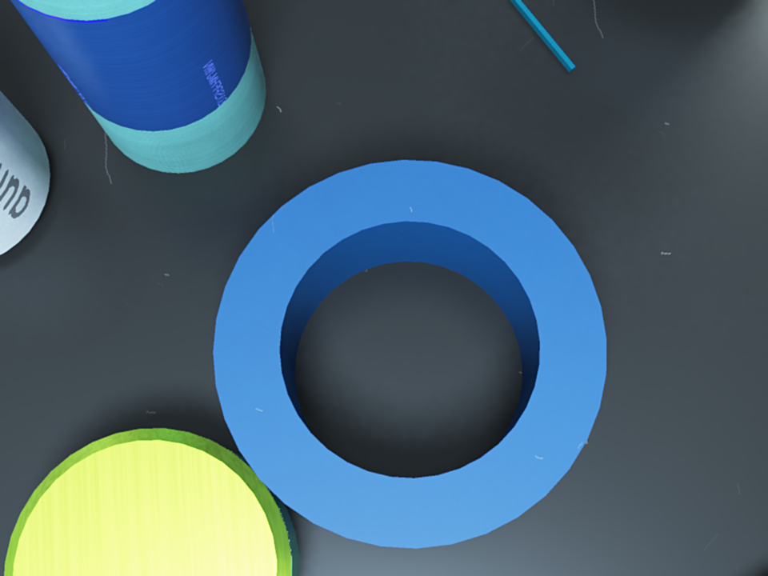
- Distance from camera to the spot at pixel (x=210, y=72): does it exceed 0.67 m?
- No
- What's nearer the camera in this picture, the spot at pixel (x=453, y=484) or the spot at pixel (x=473, y=150)? Tell me briefly.
- The spot at pixel (x=453, y=484), I think.
- In this picture, how far from the camera is the spot at pixel (x=42, y=159)? Tell me briefly.
- Looks like 0.370 m.
- Between the spot at pixel (x=482, y=73) and the spot at pixel (x=83, y=478), which is nearer the lens? Answer in a sentence.
- The spot at pixel (x=83, y=478) is nearer.
- Looking at this photo, what's the depth of the spot at pixel (x=533, y=510)? Answer in a sentence.
- The spot at pixel (x=533, y=510) sits about 0.355 m away.
- how far away is the spot at pixel (x=42, y=159) from the spot at pixel (x=453, y=484)
Tell me briefly.
- approx 0.178 m
- Not the pixel distance, the real one: how far is the spot at pixel (x=533, y=510) from the spot at pixel (x=83, y=478)? Answer in a sentence.
- It comes to 0.142 m.
